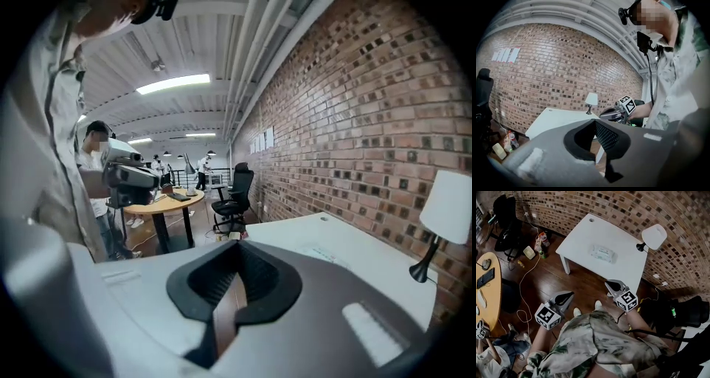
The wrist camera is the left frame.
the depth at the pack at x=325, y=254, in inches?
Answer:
12.8 inches
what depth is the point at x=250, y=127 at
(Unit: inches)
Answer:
93.2 inches
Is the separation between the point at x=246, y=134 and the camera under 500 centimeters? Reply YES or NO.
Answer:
YES
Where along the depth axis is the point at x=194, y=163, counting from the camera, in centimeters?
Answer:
453.4 centimeters
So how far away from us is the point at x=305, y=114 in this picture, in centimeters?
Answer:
76.9 centimeters
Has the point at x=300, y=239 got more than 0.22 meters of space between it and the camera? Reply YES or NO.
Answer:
YES
